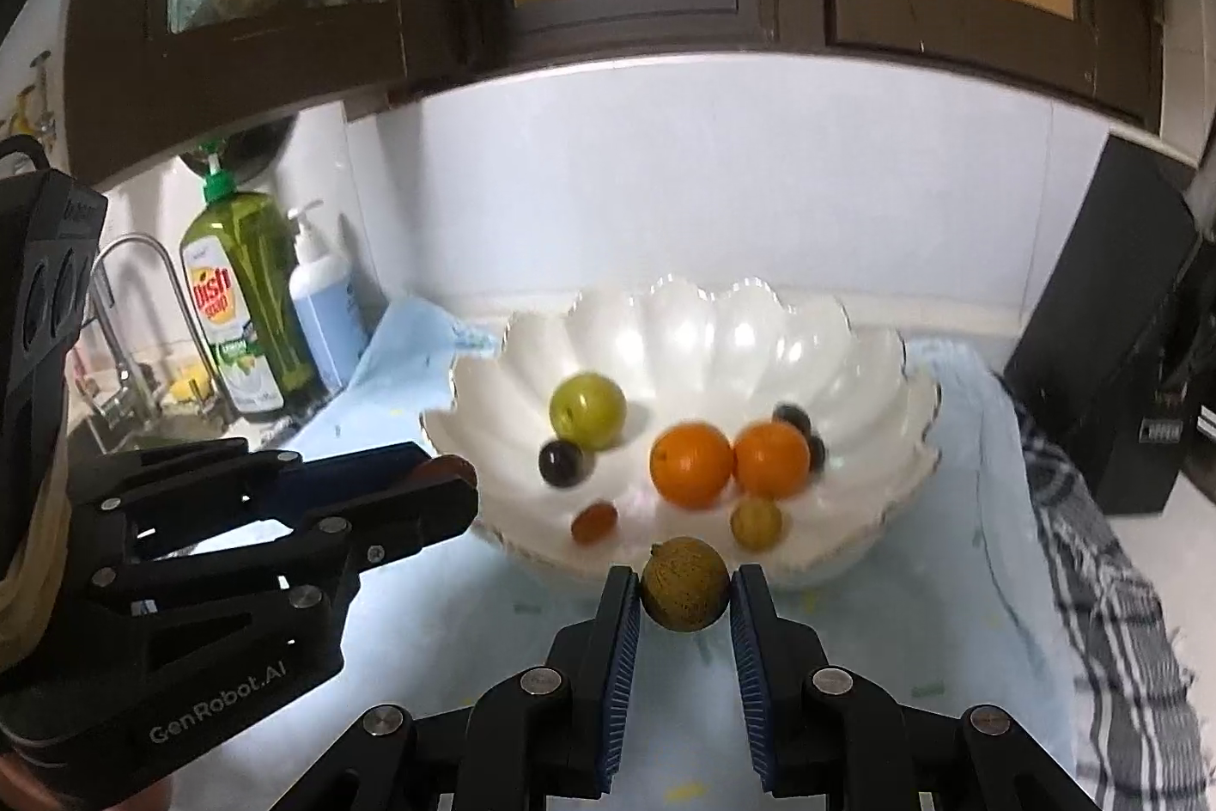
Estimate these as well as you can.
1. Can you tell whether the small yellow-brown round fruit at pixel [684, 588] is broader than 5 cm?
No.
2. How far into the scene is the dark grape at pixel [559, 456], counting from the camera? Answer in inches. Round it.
It's about 12 in away.
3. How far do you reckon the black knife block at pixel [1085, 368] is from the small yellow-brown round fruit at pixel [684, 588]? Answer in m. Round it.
Estimated: 0.31 m.
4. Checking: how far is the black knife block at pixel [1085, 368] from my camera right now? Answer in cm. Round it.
27 cm or so.
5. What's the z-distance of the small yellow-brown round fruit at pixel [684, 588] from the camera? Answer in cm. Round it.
Somewhere near 12 cm.
